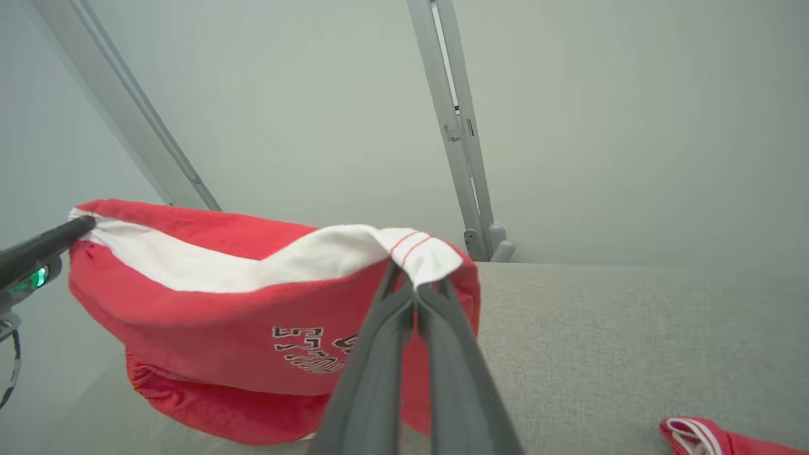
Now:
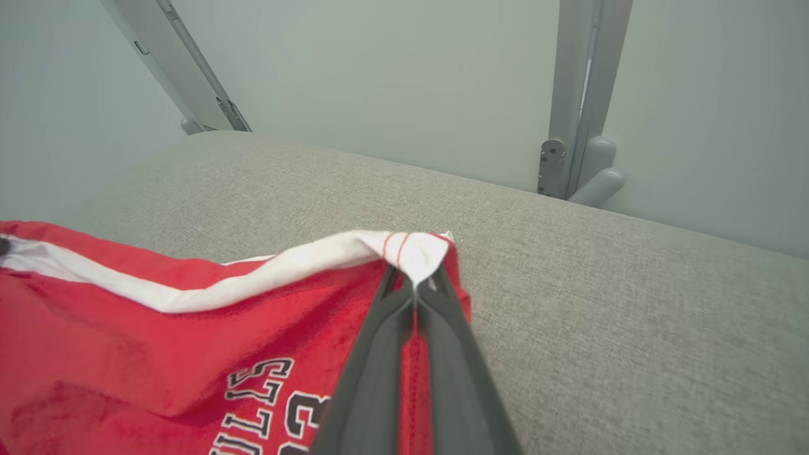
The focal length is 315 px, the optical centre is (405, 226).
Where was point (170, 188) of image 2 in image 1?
hidden
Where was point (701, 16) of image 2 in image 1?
[514, 163]
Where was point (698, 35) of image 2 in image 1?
[516, 170]
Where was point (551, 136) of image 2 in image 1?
[467, 228]
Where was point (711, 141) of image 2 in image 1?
[547, 217]
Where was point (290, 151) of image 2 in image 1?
hidden
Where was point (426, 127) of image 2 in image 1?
hidden
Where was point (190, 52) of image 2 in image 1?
[211, 204]
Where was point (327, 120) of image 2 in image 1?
hidden
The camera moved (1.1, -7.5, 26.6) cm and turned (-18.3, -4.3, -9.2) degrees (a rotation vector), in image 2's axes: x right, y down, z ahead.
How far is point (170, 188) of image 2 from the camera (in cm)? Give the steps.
In image 1: hidden, so can't triangulate
Depth by eye ≈ 33.8 cm
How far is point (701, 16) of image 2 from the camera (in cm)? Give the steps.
In image 1: (514, 163)
Lens distortion: too large to triangulate
Depth by eye ≈ 29.4 cm
